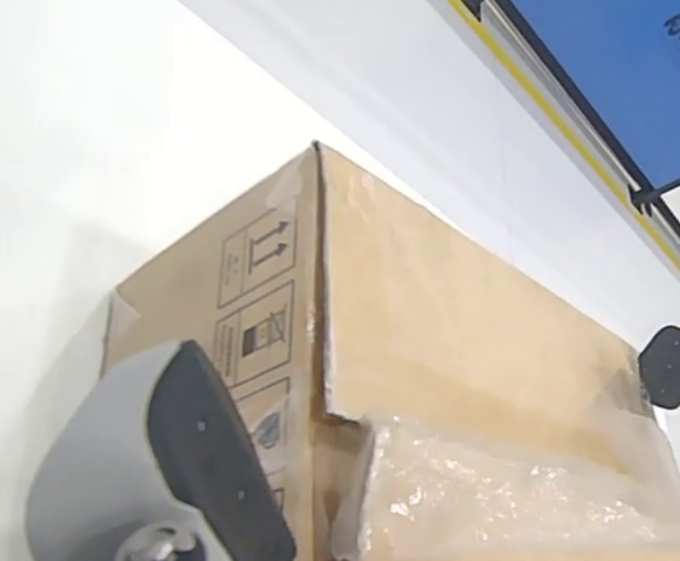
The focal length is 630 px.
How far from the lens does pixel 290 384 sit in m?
0.220

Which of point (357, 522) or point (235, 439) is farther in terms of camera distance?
point (357, 522)

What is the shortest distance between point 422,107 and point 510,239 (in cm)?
49.1

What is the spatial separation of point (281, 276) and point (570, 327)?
188 mm

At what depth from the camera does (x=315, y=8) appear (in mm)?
1731

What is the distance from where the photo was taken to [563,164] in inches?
101.64

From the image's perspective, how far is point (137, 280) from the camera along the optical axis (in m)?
0.350

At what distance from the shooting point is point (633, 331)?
2533 mm

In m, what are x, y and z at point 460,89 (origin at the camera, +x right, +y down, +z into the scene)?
(0.395, -0.637, 2.146)

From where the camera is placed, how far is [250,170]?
0.471 meters

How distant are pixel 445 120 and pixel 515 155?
40.3 cm

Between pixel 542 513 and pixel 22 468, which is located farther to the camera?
pixel 22 468

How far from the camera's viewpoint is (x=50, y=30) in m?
0.409

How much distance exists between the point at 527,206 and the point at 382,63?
0.713 metres

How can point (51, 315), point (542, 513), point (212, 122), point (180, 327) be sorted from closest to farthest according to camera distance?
point (542, 513) < point (180, 327) < point (51, 315) < point (212, 122)

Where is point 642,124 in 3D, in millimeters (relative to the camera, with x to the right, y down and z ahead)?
(1388, -758, 2798)

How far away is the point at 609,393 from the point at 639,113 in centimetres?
280.9

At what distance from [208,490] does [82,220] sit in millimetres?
309

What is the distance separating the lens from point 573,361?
34.0 cm

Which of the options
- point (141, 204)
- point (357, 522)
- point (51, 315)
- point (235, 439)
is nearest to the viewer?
point (235, 439)

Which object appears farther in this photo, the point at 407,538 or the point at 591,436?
the point at 591,436

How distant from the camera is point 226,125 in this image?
474 mm

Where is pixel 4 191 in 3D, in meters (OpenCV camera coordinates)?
(-0.157, -0.041, 0.355)
